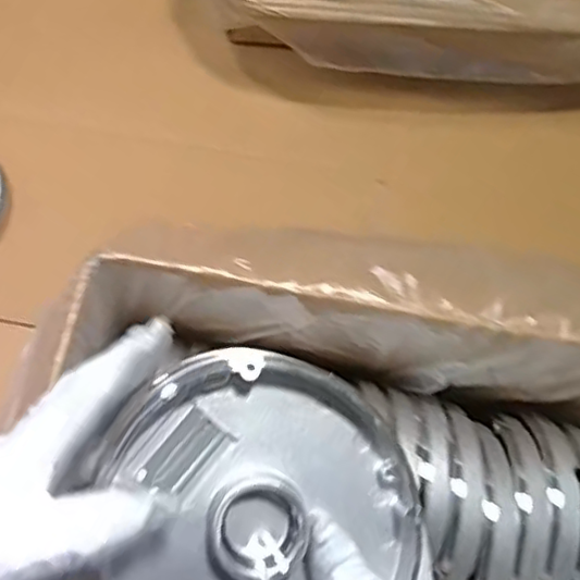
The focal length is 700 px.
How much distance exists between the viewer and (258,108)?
0.686 metres

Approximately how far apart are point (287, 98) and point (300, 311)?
13.69 inches

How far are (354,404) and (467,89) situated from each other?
0.489 m

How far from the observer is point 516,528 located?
17.86 inches

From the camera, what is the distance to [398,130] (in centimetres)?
69.5

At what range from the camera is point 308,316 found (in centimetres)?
41.6

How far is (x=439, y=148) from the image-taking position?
0.690 metres

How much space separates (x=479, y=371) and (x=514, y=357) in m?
0.025

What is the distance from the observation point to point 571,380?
1.523ft

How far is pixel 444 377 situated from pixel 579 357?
78mm

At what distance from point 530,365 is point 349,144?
0.318 metres

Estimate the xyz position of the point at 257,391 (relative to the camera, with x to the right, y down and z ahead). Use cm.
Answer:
(-1.6, 4.4, 32.3)

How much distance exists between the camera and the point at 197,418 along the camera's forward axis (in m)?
0.320

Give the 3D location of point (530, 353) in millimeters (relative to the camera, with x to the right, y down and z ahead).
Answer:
(138, 34, 430)

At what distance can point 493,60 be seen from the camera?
640mm

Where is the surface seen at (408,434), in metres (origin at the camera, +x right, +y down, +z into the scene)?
(0.073, 0.089, 0.468)

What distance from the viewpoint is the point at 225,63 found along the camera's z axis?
2.256 ft
